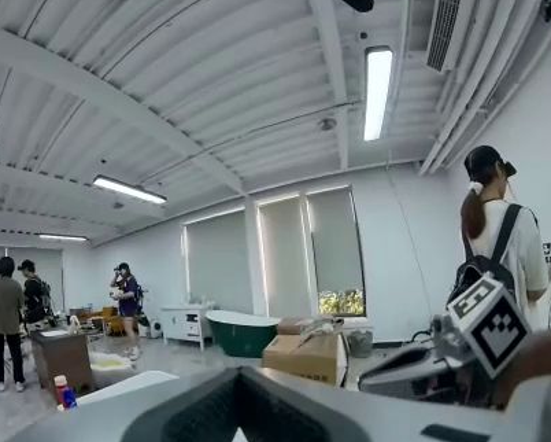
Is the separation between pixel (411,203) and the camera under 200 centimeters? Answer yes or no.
No
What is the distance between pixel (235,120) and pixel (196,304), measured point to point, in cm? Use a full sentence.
Between pixel (235,120) and pixel (196,304), the distance is 308.7 centimeters.
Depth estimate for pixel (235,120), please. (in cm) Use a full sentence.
Seen from the camera, pixel (235,120) lies at a depth of 226.0 centimeters.
